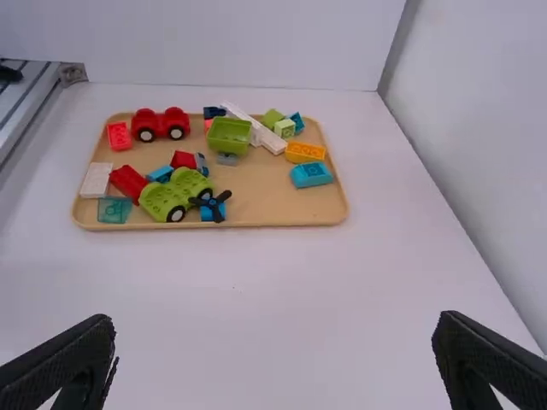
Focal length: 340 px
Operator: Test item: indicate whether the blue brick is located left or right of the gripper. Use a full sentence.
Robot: With respect to the fingers, the blue brick is located on the right.
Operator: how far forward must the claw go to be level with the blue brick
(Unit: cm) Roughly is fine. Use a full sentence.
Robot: The forward offset of the blue brick from the gripper's fingertips along the gripper's axis is 42 cm.
